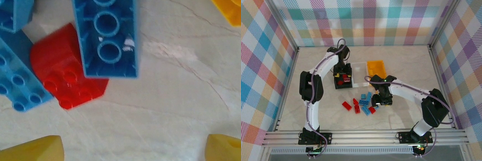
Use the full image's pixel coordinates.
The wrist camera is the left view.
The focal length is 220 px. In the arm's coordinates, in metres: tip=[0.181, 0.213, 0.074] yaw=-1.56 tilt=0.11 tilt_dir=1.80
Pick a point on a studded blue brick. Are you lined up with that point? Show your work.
Studded blue brick: pixel (2, 68)
Spot straight below the gripper: (142, 71)
Error right in the image ≈ -0.087 m
Error up in the image ≈ 0.009 m
Image right, in the arm's axes = (cos(yaw), sin(yaw)) = (cos(-1.56), sin(-1.56)) = (0.011, -1.000)
Image up, in the arm's axes = (-sin(yaw), cos(yaw)) = (1.000, 0.011)
Move = error right × image right + error up × image up = -0.087 × (0.011, -1.000) + 0.009 × (1.000, 0.011) = (0.008, 0.087) m
New position = tip + move = (0.181, 0.213) + (0.008, 0.087) = (0.189, 0.300) m
Distance to move = √(0.008² + 0.087²) = 0.087 m
Lined up (within 0.02 m)? 0.087 ≥ 0.02, so no
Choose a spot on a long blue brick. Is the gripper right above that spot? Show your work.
Long blue brick: pixel (103, 15)
Spot straight below the gripper: (142, 71)
Error right in the image ≈ -0.020 m
Error up in the image ≈ 0.043 m
Image right, in the arm's axes = (cos(yaw), sin(yaw)) = (cos(-1.56), sin(-1.56)) = (0.011, -1.000)
Image up, in the arm's axes = (-sin(yaw), cos(yaw)) = (1.000, 0.011)
Move = error right × image right + error up × image up = -0.020 × (0.011, -1.000) + 0.043 × (1.000, 0.011) = (0.043, 0.020) m
New position = tip + move = (0.181, 0.213) + (0.043, 0.020) = (0.224, 0.233) m
Distance to move = √(0.043² + 0.020²) = 0.047 m
Lined up (within 0.02 m)? 0.047 ≥ 0.02, so no
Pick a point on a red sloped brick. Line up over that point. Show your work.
Red sloped brick: pixel (68, 73)
Spot straight below the gripper: (142, 71)
Error right in the image ≈ -0.044 m
Error up in the image ≈ 0.007 m
Image right, in the arm's axes = (cos(yaw), sin(yaw)) = (cos(-1.56), sin(-1.56)) = (0.011, -1.000)
Image up, in the arm's axes = (-sin(yaw), cos(yaw)) = (1.000, 0.011)
Move = error right × image right + error up × image up = -0.044 × (0.011, -1.000) + 0.007 × (1.000, 0.011) = (0.007, 0.044) m
New position = tip + move = (0.181, 0.213) + (0.007, 0.044) = (0.188, 0.257) m
Distance to move = √(0.007² + 0.044²) = 0.045 m
Lined up already (within 0.02 m)? 0.045 ≥ 0.02, so no
